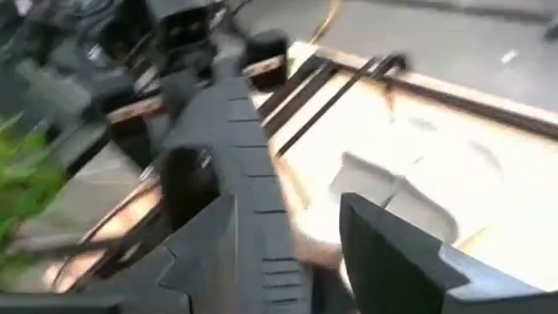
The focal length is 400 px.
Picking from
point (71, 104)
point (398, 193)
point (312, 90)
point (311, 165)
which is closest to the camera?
point (398, 193)

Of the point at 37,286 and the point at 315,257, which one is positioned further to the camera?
the point at 37,286

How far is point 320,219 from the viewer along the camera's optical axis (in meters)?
0.551

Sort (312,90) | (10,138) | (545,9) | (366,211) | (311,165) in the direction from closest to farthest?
(366,211), (10,138), (311,165), (312,90), (545,9)

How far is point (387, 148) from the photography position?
55.7cm

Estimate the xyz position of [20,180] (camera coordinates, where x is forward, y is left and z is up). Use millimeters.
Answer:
(406, 274, -25)

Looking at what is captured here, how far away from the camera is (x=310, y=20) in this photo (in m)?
2.861

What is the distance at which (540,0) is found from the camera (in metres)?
2.091

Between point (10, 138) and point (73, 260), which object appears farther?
point (73, 260)

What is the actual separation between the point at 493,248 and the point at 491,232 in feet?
0.068

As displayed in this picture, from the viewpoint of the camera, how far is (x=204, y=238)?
0.077m

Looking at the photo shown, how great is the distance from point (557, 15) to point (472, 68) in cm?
47.9

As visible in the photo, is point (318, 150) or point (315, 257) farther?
point (318, 150)

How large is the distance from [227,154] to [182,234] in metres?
0.114

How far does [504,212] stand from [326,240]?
0.712 ft

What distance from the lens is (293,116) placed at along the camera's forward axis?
0.838 meters

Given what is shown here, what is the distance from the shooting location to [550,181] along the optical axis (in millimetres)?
523

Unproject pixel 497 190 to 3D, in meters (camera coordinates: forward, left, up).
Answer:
(0.493, -0.260, -0.039)

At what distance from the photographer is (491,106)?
2.121 feet

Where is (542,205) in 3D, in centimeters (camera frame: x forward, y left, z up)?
(49.1, -31.1, -5.6)

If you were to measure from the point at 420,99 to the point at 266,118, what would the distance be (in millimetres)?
306

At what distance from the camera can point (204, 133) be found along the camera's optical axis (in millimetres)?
207

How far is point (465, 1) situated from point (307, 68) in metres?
1.880
